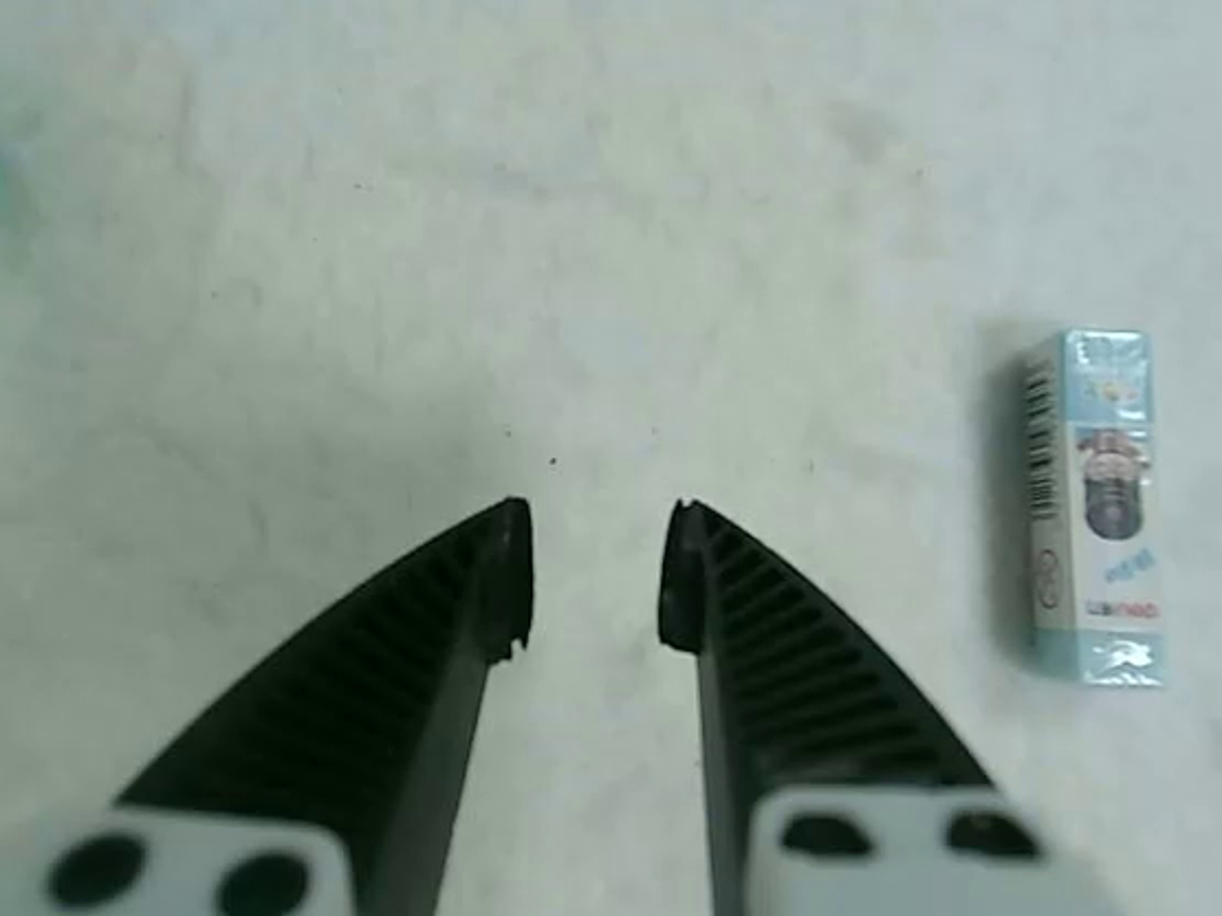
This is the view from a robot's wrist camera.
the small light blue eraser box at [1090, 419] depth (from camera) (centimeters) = 17
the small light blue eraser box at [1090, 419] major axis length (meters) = 0.06
